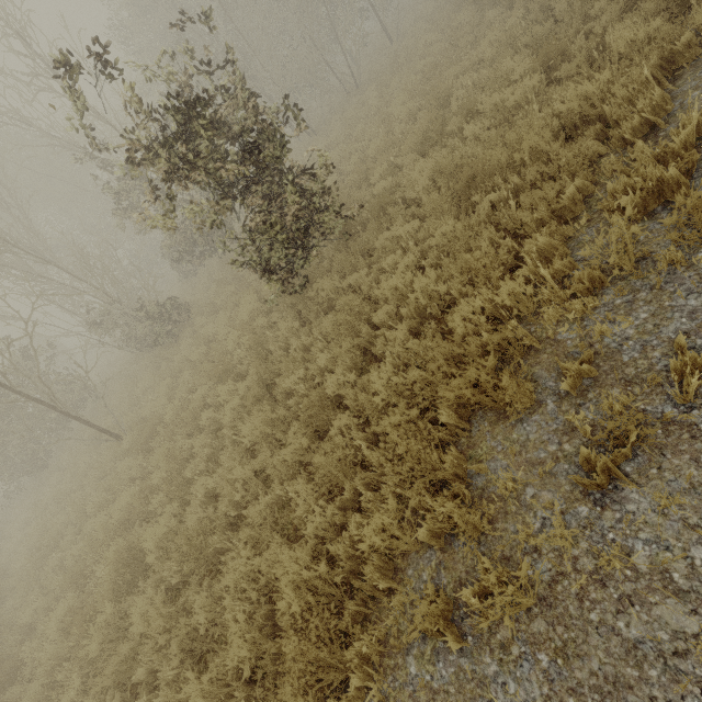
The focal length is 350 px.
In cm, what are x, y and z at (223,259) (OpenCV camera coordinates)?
(-600, -430, 1647)

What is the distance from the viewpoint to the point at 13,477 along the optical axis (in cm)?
1578

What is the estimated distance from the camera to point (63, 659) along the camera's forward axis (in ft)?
19.7

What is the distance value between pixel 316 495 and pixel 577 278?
151 inches

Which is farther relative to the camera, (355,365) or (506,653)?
(355,365)

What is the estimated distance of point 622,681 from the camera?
2021mm

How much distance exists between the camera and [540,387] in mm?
3340

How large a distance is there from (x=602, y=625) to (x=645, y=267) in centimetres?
300

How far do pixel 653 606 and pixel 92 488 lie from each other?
42.5 ft

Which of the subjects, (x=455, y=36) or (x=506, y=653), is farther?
(x=455, y=36)

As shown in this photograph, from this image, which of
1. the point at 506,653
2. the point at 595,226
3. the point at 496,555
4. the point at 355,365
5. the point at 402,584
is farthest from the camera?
the point at 355,365

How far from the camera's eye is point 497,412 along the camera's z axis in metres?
3.52

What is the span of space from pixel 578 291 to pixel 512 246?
4.82 feet

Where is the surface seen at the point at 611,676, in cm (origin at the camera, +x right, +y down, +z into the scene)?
(153, 191, 206)

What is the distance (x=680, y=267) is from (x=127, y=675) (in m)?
7.96

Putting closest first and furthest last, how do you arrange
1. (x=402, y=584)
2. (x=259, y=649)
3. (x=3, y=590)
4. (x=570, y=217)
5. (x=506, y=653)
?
(x=506, y=653) → (x=402, y=584) → (x=259, y=649) → (x=570, y=217) → (x=3, y=590)

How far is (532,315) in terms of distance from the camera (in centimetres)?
396

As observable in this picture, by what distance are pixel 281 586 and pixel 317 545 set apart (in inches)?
24.8

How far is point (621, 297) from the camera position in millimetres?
3299

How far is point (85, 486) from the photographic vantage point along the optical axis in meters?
10.9

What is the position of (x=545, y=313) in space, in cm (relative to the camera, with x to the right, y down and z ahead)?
(201, -39, 362)

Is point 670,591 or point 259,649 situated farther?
point 259,649

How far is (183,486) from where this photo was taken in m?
6.79
